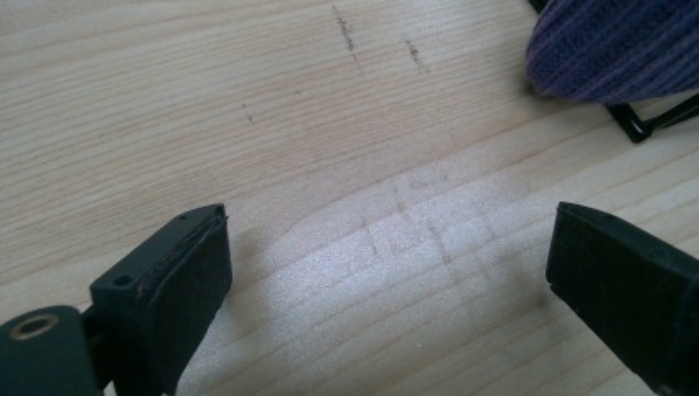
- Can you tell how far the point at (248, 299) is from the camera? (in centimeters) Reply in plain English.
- I'd say 10.2 centimeters.
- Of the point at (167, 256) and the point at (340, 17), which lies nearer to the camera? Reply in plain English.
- The point at (167, 256) is closer to the camera.
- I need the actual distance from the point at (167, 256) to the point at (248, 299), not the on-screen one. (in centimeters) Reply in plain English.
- 4.2 centimeters
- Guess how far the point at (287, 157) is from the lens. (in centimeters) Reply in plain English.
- 11.6 centimeters from the camera.
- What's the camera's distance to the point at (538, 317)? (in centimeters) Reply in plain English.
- 9.9 centimeters or so.
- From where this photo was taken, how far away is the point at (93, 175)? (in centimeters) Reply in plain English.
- Looks like 11.4 centimeters.
